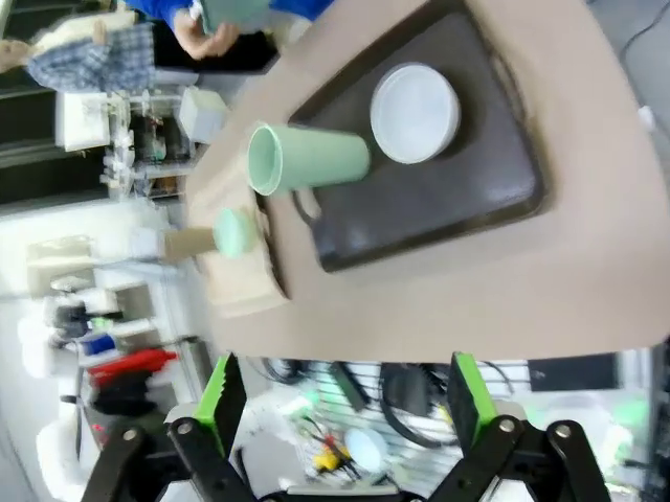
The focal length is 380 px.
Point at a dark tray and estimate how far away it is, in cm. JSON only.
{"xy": [485, 183], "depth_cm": 41.0}
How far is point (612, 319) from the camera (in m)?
0.319
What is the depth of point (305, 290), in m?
0.725
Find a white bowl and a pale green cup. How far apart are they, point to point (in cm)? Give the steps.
White bowl: at (415, 110), depth ≈ 45.0 cm
Pale green cup: at (289, 157), depth ≈ 43.0 cm
Gap in the image plane ≈ 16.9 cm
Depth gap = 45.0 − 43.0 = 2.0 cm
Straight-line distance = √(gap in the image plane² + depth gap²) = √(16.9² + 2.0²) = 17.0 cm
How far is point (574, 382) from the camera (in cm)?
47.7
